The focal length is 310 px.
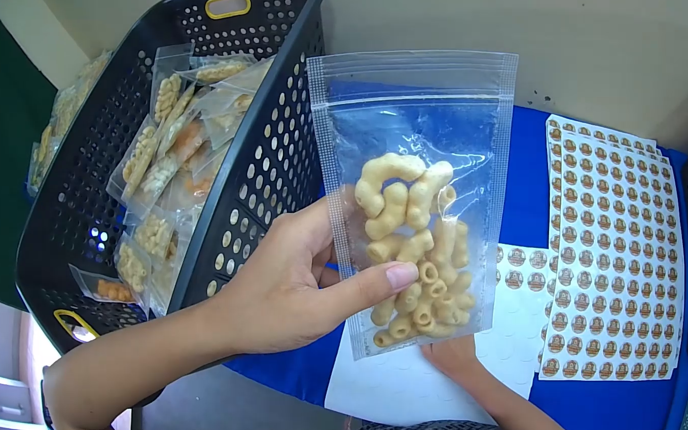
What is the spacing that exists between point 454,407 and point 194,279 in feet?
1.332

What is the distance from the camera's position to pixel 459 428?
0.317 meters

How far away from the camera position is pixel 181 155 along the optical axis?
0.472 meters

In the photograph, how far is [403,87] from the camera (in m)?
0.129

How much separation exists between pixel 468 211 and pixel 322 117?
0.290ft

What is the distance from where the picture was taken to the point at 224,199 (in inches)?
9.22

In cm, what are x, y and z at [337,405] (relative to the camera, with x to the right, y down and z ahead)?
(-2.1, 30.2, 42.9)

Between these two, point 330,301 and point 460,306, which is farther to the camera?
point 460,306

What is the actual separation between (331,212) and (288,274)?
0.036m

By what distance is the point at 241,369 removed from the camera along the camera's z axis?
0.489 meters

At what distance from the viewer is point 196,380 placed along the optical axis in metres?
1.222

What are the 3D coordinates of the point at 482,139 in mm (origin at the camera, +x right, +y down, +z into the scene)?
(68, -38, 141)

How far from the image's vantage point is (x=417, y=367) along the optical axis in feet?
1.391

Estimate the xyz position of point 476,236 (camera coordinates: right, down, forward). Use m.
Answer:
(0.072, 0.012, 0.159)

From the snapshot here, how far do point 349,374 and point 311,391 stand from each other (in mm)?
74

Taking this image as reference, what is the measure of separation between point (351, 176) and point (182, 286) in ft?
0.489

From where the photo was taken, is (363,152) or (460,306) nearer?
(363,152)

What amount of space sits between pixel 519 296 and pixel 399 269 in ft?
1.281

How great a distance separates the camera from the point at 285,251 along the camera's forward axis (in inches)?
5.60

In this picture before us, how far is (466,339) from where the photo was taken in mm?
409
